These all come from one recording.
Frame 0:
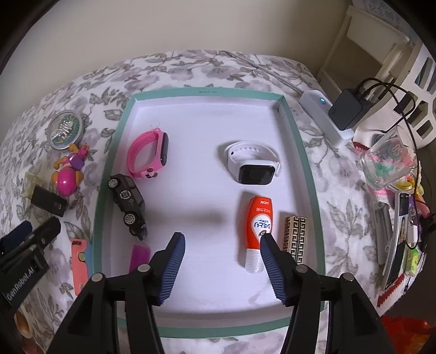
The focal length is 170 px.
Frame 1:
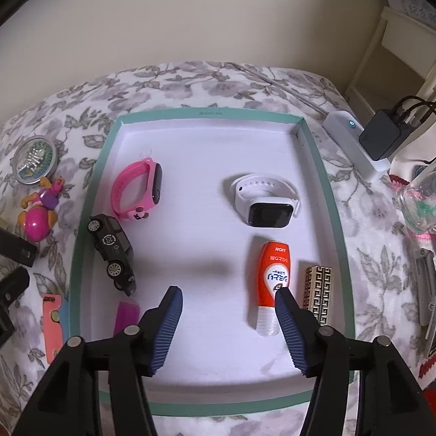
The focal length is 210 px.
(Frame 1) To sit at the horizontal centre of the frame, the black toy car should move right.
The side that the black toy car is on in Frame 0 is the left.
